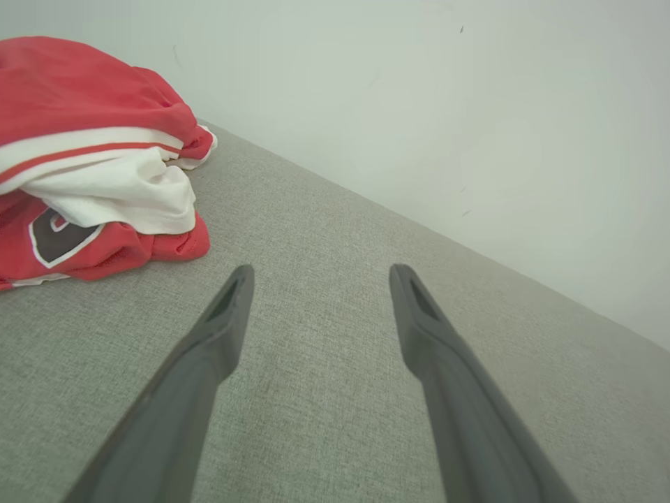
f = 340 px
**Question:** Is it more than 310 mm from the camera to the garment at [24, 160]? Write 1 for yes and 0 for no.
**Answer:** 0

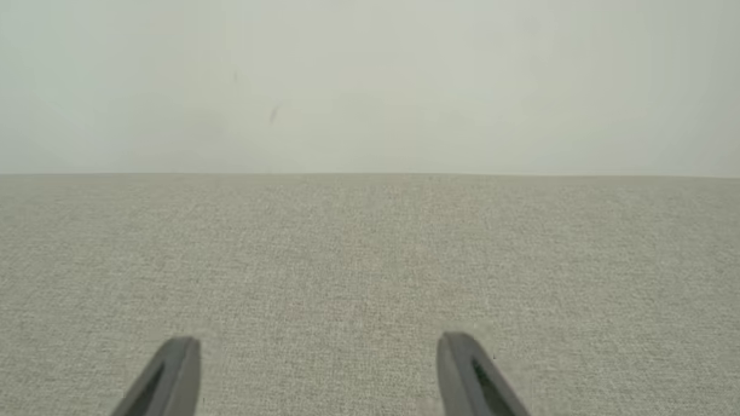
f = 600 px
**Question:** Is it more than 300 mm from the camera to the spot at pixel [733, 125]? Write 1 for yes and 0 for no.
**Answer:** 1

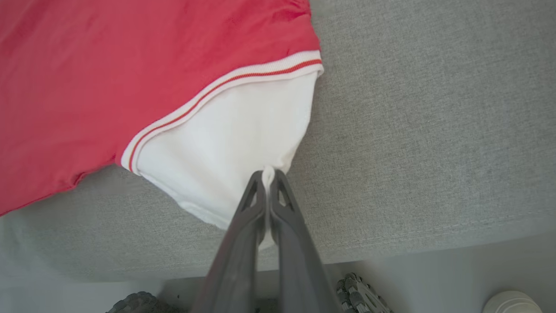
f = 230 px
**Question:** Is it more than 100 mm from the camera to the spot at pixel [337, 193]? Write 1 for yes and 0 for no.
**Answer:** 1

